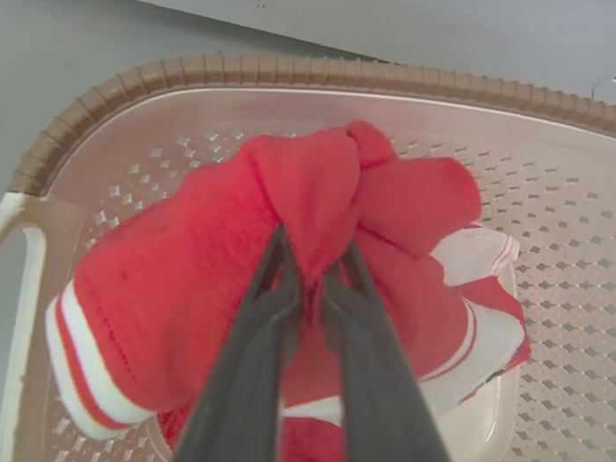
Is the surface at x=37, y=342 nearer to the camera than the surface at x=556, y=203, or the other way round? The surface at x=37, y=342.
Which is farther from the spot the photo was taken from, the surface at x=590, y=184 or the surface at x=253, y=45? The surface at x=253, y=45.
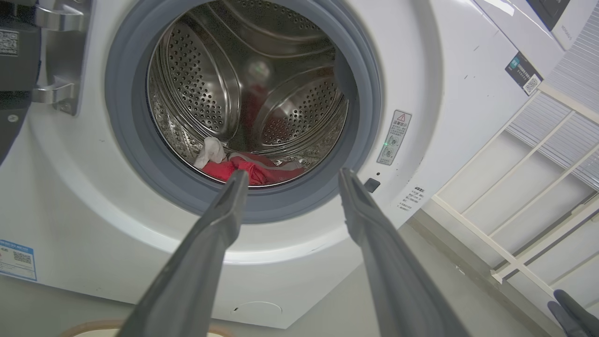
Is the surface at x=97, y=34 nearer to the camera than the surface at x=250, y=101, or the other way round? The surface at x=97, y=34.
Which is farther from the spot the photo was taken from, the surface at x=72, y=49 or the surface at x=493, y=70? The surface at x=493, y=70.
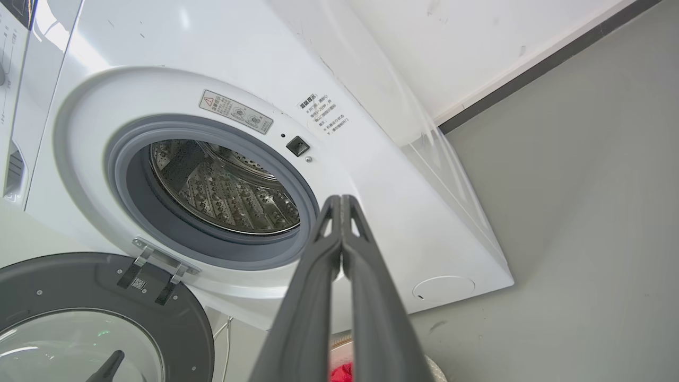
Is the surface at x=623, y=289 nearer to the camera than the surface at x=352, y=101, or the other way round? The surface at x=352, y=101.
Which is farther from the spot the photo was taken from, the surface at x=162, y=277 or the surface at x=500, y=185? The surface at x=500, y=185.
